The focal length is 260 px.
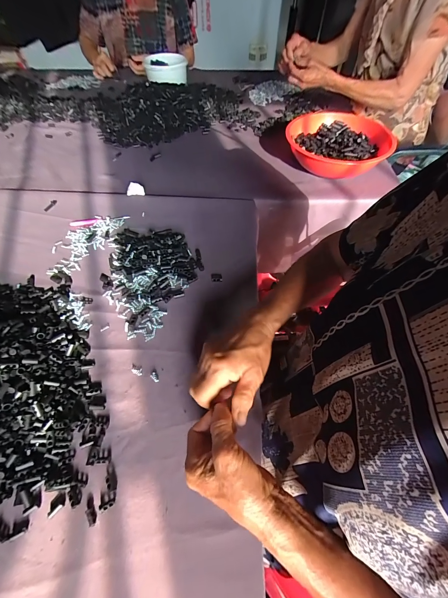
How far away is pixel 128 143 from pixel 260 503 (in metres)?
0.882

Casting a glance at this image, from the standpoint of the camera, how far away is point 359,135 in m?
0.670

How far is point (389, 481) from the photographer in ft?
0.548

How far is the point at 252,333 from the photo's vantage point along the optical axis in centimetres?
31.0

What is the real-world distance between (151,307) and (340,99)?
955mm

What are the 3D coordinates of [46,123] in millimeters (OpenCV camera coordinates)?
(-562, -555, 822)

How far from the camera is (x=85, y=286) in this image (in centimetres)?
44.8

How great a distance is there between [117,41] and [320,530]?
5.249 ft

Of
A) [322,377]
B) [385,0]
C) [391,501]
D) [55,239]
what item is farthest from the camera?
[385,0]

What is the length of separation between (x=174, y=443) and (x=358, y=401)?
0.222 metres

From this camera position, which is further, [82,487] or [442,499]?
[82,487]

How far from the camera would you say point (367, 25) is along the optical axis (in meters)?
0.778

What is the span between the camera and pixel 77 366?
364mm

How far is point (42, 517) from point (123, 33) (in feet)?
4.952

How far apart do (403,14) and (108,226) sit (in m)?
0.932

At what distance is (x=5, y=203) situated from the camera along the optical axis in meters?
0.568

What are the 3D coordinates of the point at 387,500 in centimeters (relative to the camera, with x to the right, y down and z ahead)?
(10.5, 12.9, 16.6)

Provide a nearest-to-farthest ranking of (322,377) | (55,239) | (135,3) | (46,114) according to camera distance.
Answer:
(322,377) → (55,239) → (46,114) → (135,3)

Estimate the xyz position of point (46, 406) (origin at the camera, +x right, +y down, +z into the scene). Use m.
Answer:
(-0.221, 0.133, 0.323)

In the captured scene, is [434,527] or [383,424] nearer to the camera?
[434,527]

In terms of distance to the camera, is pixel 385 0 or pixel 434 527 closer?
pixel 434 527

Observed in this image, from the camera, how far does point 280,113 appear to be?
87.7 cm

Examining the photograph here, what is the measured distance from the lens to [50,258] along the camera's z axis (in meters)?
0.485
